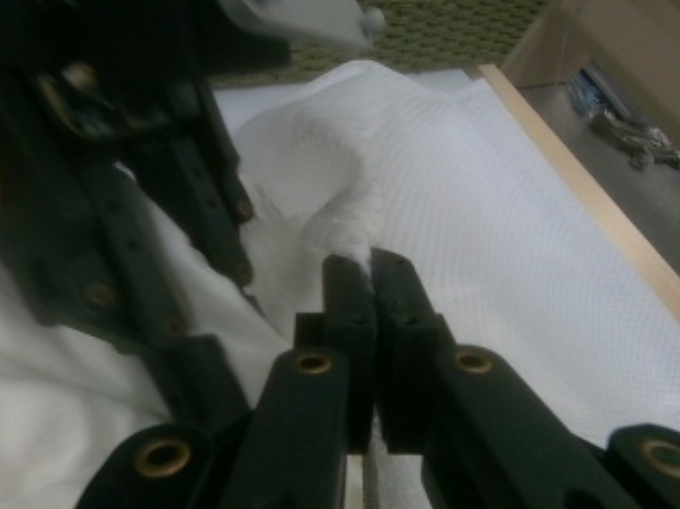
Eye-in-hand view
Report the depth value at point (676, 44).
~1165 millimetres
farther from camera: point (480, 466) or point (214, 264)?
point (214, 264)
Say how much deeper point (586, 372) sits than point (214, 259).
~168 millimetres
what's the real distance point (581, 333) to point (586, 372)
~30 millimetres
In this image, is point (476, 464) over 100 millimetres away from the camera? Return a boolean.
false
